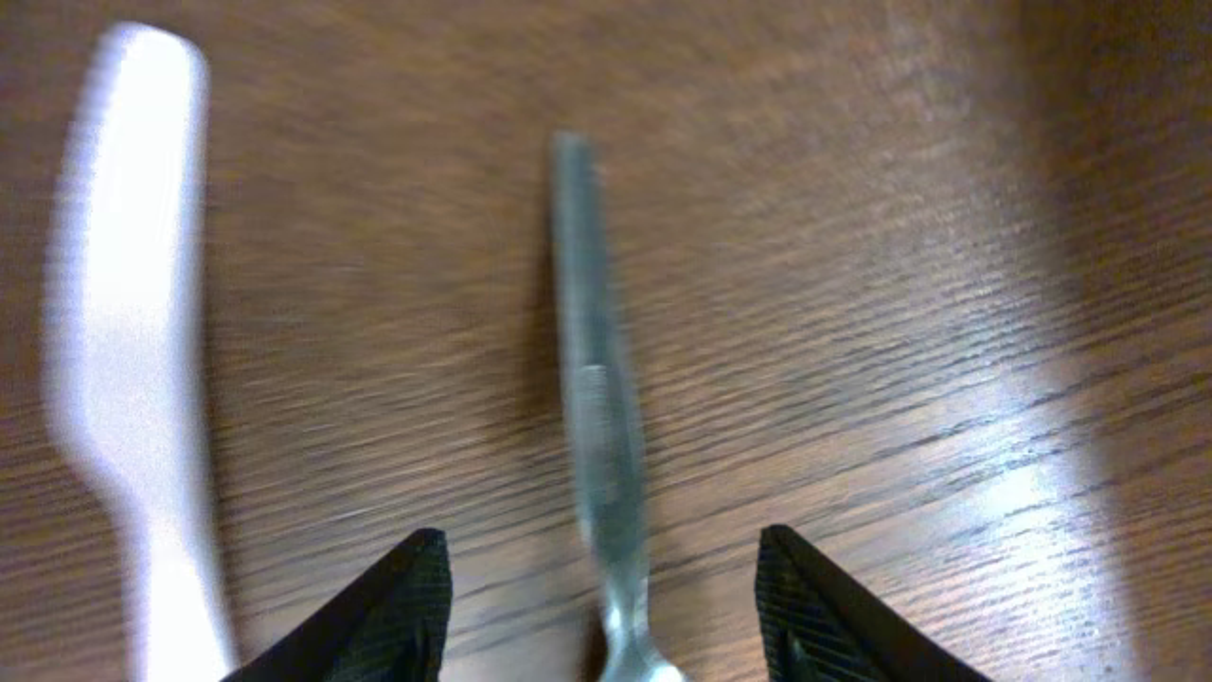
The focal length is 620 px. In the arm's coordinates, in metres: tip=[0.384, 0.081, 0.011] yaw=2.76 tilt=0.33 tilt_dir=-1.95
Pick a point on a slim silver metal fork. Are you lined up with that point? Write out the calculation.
Slim silver metal fork: at (595, 377)
Going straight down, the gripper lands at: (604, 505)
Offset right in the image ~ -0.002 m
Offset up in the image ~ 0.025 m
Image right, in the arm's axes = (cos(yaw), sin(yaw)) = (cos(2.76), sin(2.76)) = (-0.928, 0.372)
Image up, in the arm's axes = (-sin(yaw), cos(yaw)) = (-0.372, -0.928)
Move = offset right * image right + offset up * image up = -0.002 * (-0.928, 0.372) + 0.025 * (-0.372, -0.928) = (-0.007, -0.024) m
New position = tip + move = (0.384, 0.081) + (-0.007, -0.024) = (0.377, 0.057) m
Distance to move = sqrt((-0.007)**2 + (-0.024)**2) = 0.025 m
Lined up (within 0.02 m)? 0.025 >= 0.02, so no
